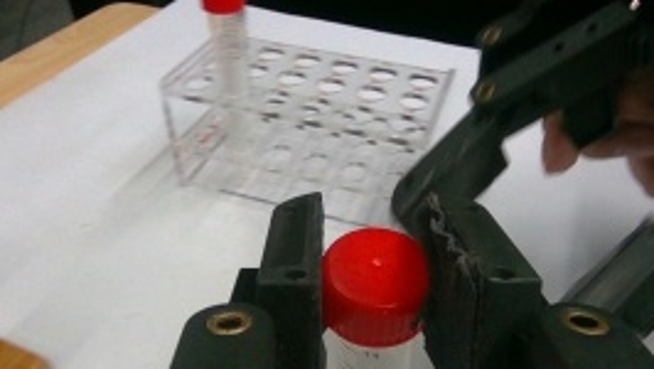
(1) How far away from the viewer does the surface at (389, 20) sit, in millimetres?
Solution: 1067
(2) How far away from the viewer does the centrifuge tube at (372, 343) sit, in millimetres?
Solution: 90
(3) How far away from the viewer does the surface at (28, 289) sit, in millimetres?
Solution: 279
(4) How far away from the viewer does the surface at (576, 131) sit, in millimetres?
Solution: 180
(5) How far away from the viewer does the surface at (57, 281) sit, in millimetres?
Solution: 284
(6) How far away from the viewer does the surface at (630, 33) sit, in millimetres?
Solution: 154
